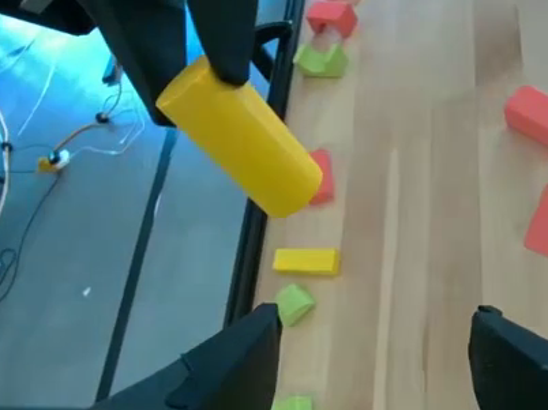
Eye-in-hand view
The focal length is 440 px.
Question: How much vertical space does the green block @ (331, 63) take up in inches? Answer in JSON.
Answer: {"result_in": 1.0}

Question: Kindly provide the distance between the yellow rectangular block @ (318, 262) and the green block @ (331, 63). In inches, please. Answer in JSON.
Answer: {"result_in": 10.6}

